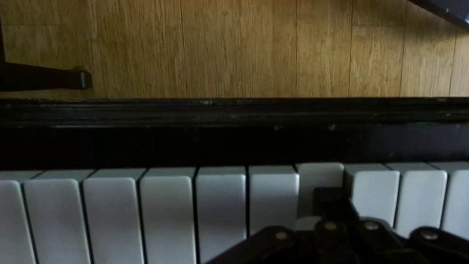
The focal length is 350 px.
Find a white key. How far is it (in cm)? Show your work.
Pixel: (220, 180)
Opposite edges: (197, 215), (246, 215)
Apparent span = 246 - 197 = 49 px
True span: about 2.1 cm
Distance = focal length * true span / apparent span = 350 * 2.1 / 49 = 15.0 cm
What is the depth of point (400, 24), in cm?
86.0
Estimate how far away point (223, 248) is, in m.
0.161
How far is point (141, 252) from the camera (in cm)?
15.8
